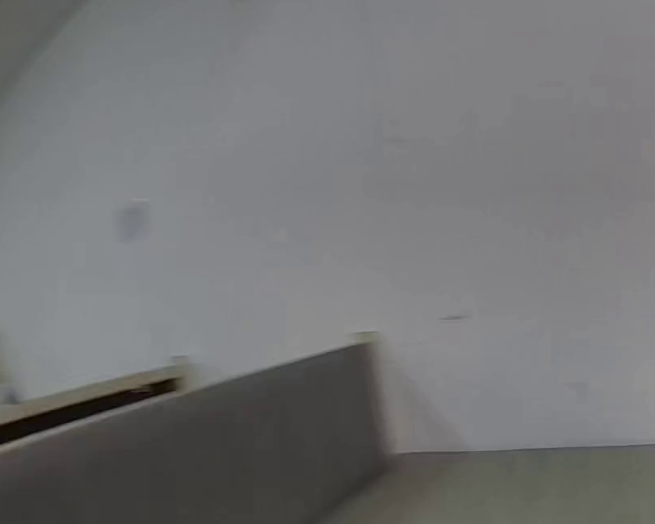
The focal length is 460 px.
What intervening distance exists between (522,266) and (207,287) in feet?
3.827

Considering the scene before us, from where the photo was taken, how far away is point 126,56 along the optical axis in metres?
2.189

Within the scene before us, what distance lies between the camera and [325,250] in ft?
4.893

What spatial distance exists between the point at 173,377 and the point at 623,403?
5.279 ft

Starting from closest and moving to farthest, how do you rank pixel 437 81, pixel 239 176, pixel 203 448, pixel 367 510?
pixel 203 448
pixel 367 510
pixel 437 81
pixel 239 176

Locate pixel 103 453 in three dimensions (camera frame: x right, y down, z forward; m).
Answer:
(-0.335, 0.249, 0.582)

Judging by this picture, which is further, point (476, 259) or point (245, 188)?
point (245, 188)

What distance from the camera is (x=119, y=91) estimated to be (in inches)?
86.15

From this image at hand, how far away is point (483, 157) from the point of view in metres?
1.233

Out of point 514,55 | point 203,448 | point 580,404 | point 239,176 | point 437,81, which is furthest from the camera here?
point 239,176

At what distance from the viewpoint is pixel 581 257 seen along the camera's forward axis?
1078 millimetres

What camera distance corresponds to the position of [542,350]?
1.120m

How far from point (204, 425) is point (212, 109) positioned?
55.14 inches

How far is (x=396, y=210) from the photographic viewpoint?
53.75 inches

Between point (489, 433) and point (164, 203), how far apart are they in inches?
61.98

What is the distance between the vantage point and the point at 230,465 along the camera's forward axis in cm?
77.5

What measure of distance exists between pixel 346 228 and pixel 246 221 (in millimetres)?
416

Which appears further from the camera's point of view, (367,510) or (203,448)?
(367,510)

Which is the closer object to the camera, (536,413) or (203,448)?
(203,448)

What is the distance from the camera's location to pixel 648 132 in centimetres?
99.2

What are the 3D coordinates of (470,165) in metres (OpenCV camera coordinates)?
(0.388, -0.286, 1.251)

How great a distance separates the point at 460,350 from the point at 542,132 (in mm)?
660

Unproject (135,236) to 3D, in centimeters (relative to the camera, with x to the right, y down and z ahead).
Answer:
(-88.3, -15.0, 204.6)
